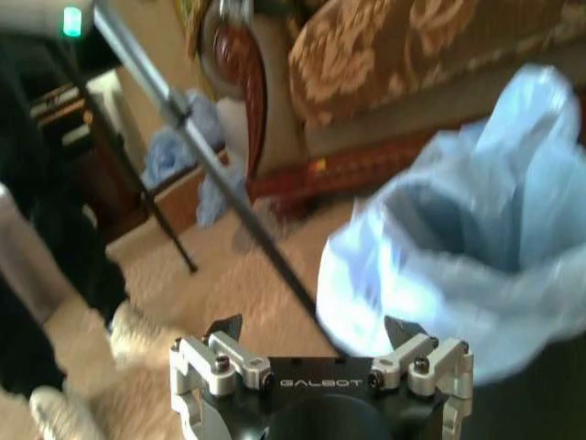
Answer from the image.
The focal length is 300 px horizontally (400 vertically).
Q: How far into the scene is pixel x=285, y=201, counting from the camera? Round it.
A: 107 cm.
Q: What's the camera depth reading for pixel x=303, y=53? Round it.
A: 77 cm.
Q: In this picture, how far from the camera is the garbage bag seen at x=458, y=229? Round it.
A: 38 cm.
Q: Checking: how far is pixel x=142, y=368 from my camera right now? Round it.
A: 80 cm.
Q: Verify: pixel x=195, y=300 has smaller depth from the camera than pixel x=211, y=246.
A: Yes.
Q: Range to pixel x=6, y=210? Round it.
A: 123 cm.
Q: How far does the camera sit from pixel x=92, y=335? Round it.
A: 104 cm.
